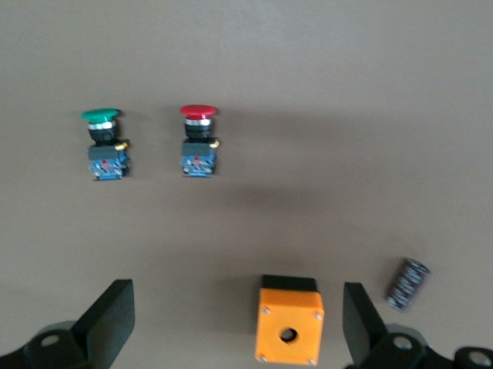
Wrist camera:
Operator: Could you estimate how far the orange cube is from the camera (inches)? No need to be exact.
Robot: 16
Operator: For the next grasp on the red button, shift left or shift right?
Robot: left
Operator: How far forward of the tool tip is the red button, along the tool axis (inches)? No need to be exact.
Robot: 9
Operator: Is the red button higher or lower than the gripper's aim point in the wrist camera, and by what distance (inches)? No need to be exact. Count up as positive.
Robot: +2
